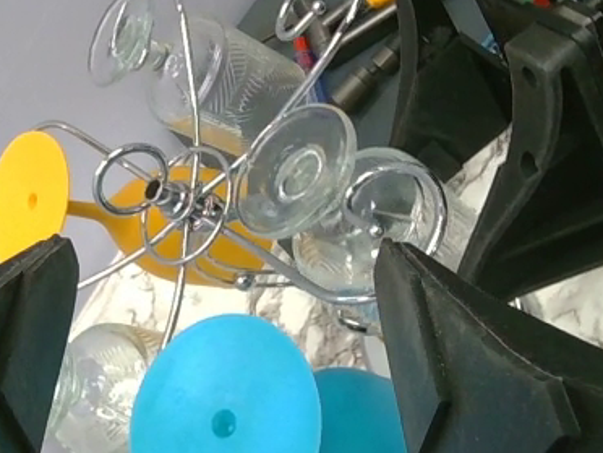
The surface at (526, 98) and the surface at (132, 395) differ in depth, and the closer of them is the surface at (526, 98).
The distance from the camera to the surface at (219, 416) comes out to 226 mm.
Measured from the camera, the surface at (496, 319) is 98 mm away.
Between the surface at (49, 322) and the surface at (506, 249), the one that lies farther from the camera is the surface at (506, 249).
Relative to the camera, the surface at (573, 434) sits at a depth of 64 mm.
